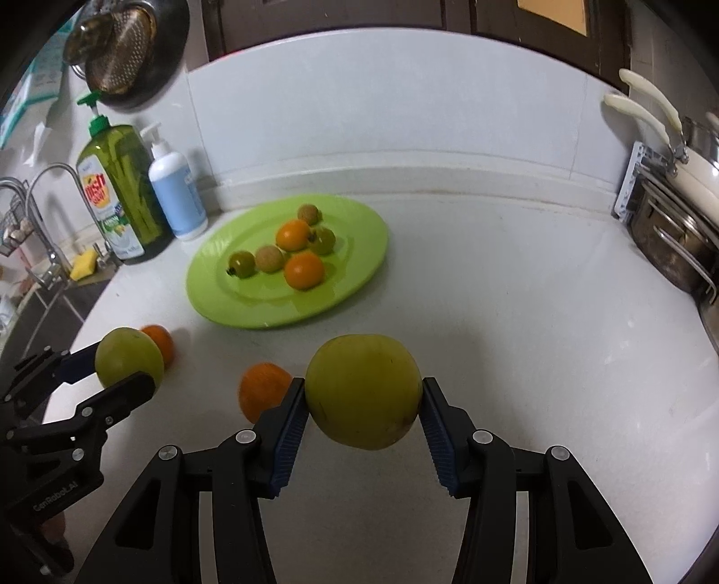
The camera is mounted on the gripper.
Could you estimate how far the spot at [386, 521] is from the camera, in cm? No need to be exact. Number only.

12

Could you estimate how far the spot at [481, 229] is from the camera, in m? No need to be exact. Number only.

0.31

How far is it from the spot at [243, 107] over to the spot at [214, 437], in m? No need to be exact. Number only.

0.39

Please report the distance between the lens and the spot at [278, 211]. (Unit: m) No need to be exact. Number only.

0.33

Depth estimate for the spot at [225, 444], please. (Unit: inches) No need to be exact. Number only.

3

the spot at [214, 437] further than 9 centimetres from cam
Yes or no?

Yes

